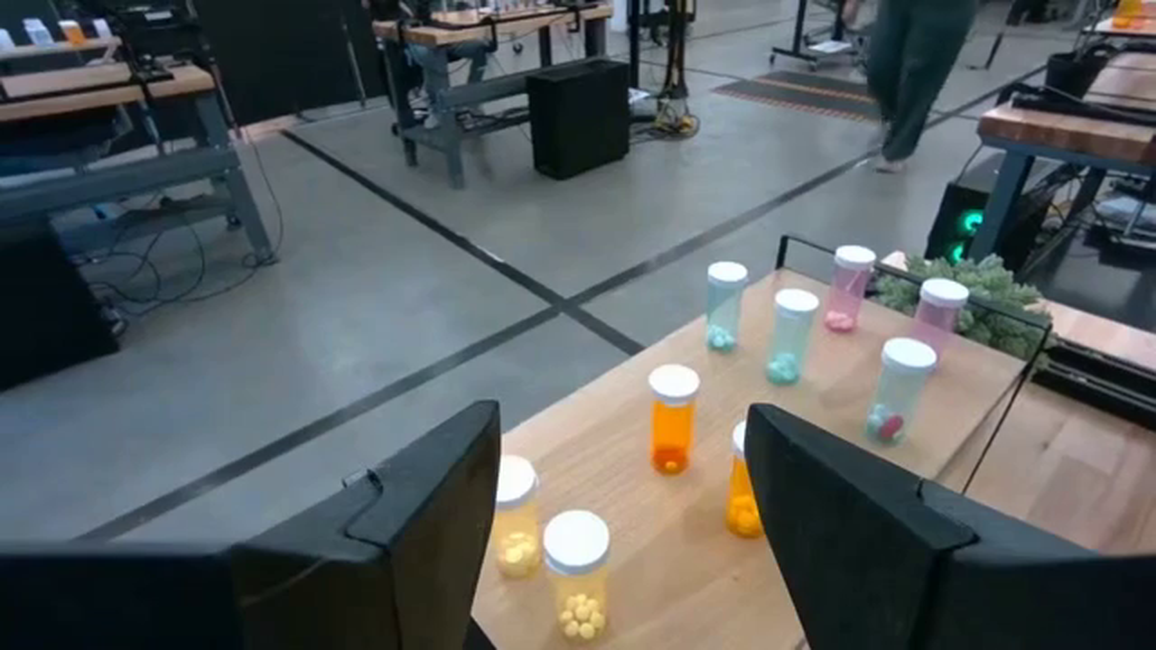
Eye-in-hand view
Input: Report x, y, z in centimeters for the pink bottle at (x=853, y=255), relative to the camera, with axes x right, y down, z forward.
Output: (19.5, -5.3, 41.8)
